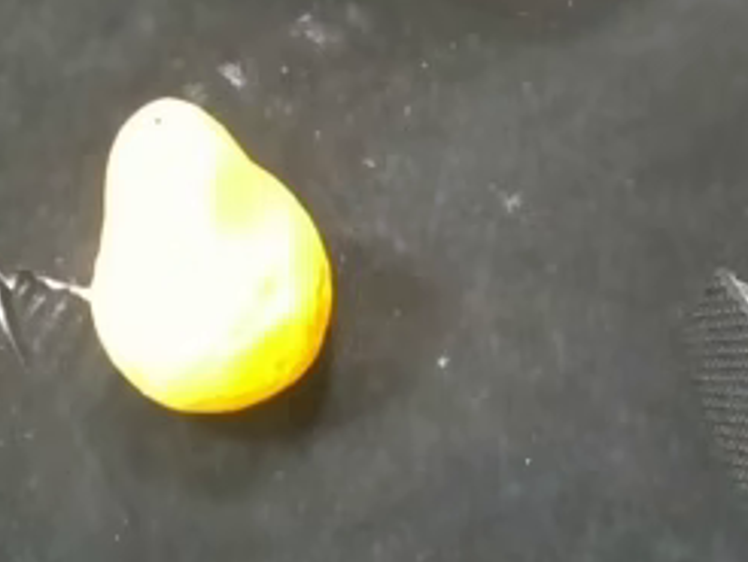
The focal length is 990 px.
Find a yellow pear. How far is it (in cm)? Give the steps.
Location: (214, 271)
Opposite edges: (106, 184), (298, 375)
Span in pixels = √((298 − 106)² + (375 − 184)²) = 271 px
Actual span ≈ 7.3 cm
Depth = focal length × actual span ÷ span in pixels = 990 × 7.3 ÷ 271 = 26.7 cm
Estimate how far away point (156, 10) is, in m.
0.401
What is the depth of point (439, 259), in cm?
30.7
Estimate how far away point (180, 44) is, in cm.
38.7
